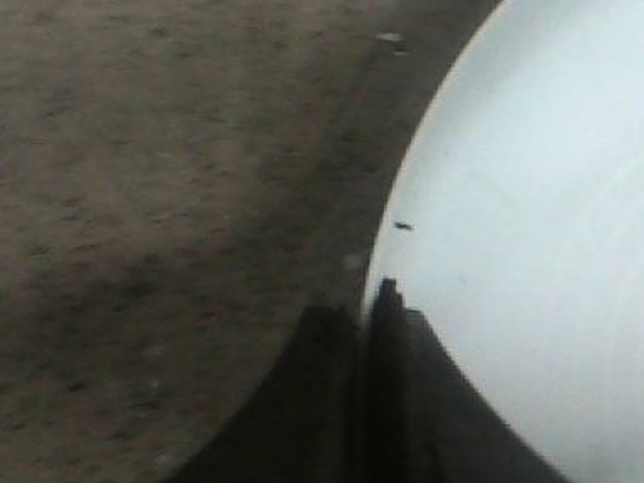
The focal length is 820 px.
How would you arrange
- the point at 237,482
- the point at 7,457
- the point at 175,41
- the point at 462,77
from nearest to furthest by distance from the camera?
1. the point at 237,482
2. the point at 462,77
3. the point at 7,457
4. the point at 175,41

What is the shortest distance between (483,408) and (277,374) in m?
0.025

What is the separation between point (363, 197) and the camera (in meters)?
0.215

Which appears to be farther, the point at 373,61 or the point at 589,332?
the point at 373,61

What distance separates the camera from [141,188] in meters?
0.207

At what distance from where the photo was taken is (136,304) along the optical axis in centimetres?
20.3

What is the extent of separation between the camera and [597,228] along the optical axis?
17.6 cm

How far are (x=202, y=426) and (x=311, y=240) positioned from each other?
0.052 m

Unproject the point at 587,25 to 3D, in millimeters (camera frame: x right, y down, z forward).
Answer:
(58, -47, 174)

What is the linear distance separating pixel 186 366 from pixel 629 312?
0.103 meters

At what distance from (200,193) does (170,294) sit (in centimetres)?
2.6

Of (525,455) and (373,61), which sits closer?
(525,455)

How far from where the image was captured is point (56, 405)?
7.75 inches

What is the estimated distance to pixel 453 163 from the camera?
0.549 feet

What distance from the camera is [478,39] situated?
0.168m

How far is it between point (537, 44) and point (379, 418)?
0.325ft

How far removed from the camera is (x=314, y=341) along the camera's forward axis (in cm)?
11.0

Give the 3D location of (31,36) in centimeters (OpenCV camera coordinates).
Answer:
(-7.3, -5.2, 20.9)

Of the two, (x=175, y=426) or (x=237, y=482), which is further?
(x=175, y=426)

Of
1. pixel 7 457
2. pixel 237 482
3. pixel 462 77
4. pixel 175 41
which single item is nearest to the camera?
pixel 237 482

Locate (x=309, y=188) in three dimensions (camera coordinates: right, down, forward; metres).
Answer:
(-0.003, -0.014, 0.213)

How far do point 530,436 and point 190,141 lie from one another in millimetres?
109

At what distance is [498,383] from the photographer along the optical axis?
0.170 meters
